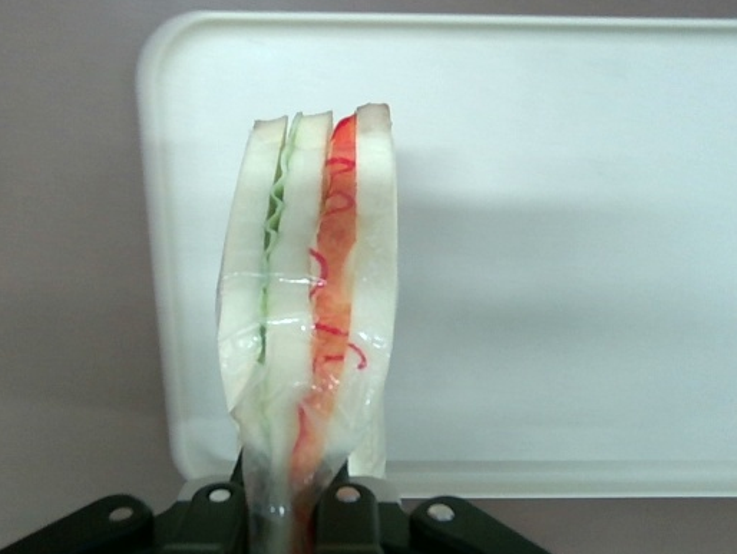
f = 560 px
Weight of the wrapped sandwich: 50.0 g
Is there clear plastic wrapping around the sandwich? Yes, there is.
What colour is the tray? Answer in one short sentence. The tray is white.
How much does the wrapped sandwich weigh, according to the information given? 50.0 g
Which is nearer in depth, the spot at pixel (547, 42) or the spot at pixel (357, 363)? That's the spot at pixel (357, 363).
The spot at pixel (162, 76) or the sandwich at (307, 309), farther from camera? The spot at pixel (162, 76) lies farther out.
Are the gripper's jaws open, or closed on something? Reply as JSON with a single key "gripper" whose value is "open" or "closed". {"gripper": "closed"}
